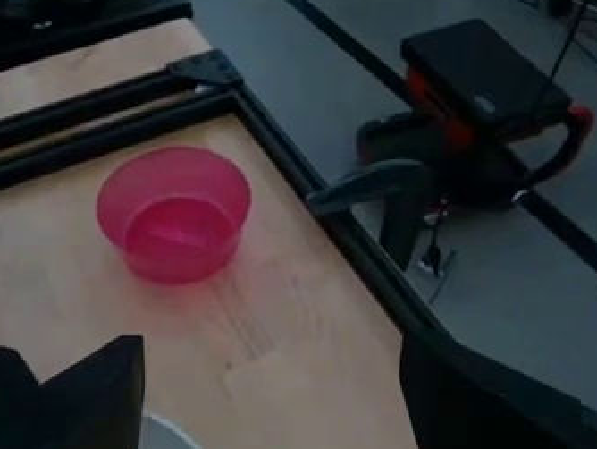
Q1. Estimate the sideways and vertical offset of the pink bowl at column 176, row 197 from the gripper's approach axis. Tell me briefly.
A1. Move the gripper 0.044 m left and 0.073 m down.

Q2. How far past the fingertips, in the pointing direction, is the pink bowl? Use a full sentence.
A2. The axial distance from the jaws to the pink bowl is 0.379 m.

